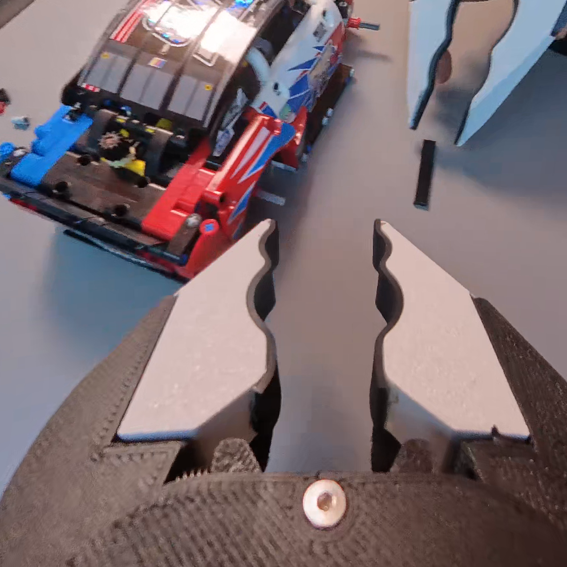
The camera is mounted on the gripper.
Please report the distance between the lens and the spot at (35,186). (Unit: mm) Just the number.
178
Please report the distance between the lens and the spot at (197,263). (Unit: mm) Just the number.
163
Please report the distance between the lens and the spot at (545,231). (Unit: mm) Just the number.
184
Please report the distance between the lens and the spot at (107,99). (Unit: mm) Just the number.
177
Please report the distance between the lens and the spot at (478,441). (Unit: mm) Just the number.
60
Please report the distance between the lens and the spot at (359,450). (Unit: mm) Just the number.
163
